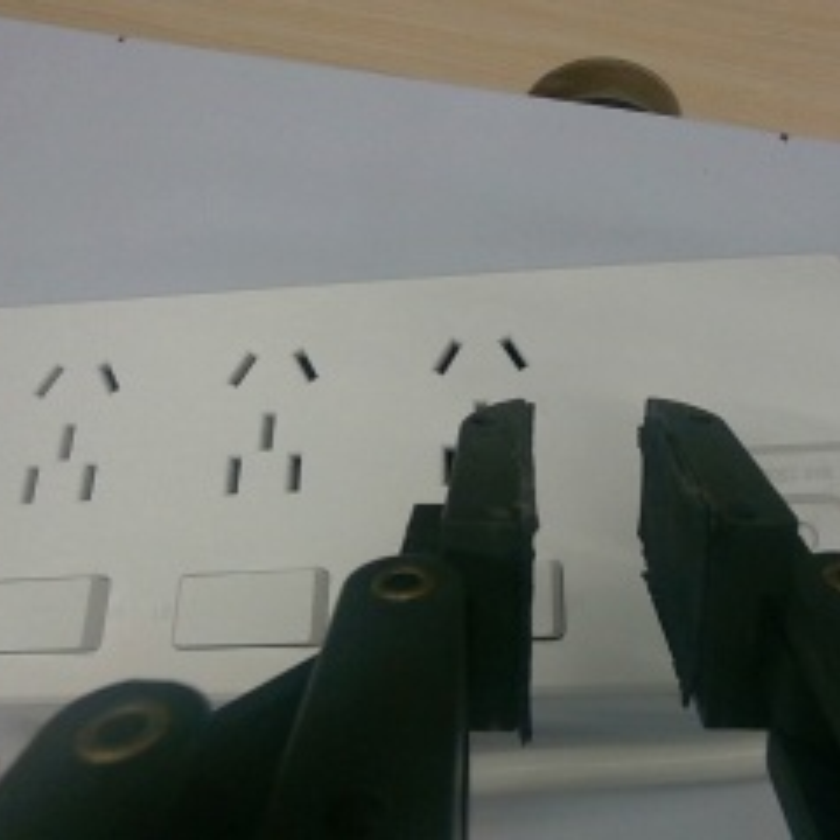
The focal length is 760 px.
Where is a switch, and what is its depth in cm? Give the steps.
Pixel: (29, 614)
Edge pixels: (31, 579), (31, 652)
Apparent size = 652 - 579 = 73 px
Actual size ≈ 1.4 cm
Depth = focal length × actual size / apparent size = 760 × 1.4 / 73 = 14.6 cm
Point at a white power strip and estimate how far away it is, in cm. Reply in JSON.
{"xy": [141, 463], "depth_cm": 15.6}
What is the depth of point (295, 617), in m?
0.141
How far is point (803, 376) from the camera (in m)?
0.148
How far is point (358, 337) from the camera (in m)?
0.161
